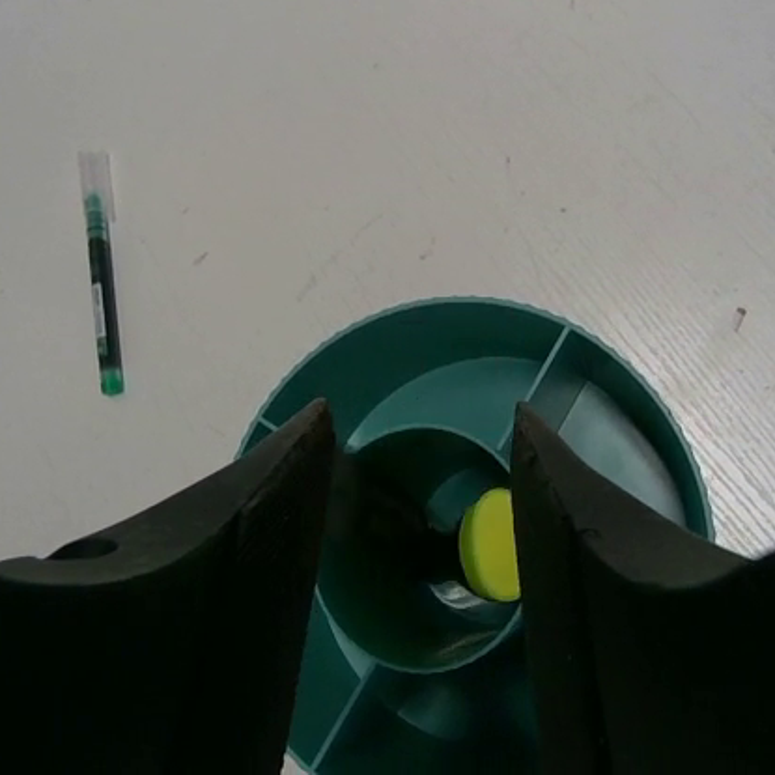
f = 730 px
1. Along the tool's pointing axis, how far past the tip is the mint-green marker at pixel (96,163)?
Something like 253 mm.
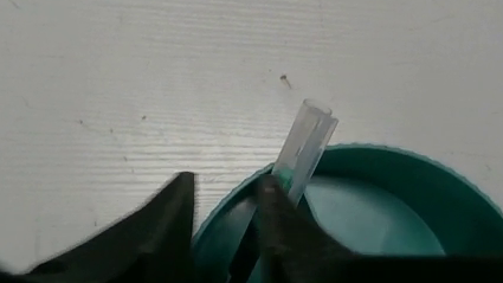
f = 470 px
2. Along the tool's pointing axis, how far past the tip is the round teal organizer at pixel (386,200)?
Something like 49 mm.
